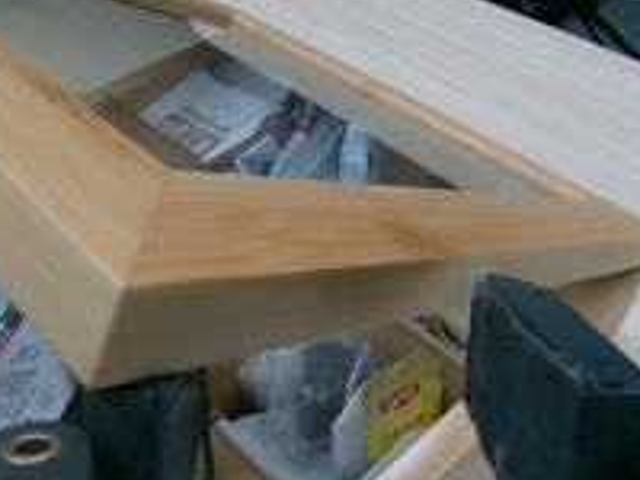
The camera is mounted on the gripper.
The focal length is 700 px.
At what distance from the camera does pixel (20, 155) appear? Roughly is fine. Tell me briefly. Measured from the camera, pixel (20, 155) is 8 cm away.
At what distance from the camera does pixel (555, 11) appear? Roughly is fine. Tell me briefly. Measured from the camera, pixel (555, 11) is 180 cm away.
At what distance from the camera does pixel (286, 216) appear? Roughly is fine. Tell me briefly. Measured from the camera, pixel (286, 216) is 9 cm away.
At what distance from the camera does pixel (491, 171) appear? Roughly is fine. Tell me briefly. Measured from the camera, pixel (491, 171) is 27 cm away.
